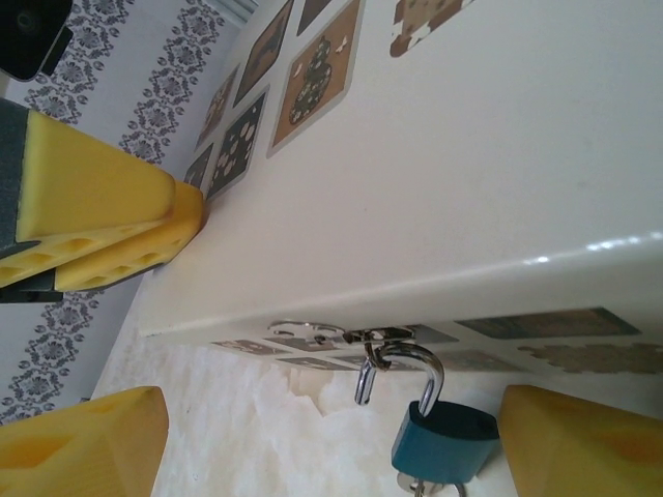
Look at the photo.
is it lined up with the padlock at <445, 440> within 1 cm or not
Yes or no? No
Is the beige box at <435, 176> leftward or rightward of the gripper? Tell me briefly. I'm going with right.
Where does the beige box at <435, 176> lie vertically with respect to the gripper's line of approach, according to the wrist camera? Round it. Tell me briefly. The beige box at <435, 176> is 6 cm up.
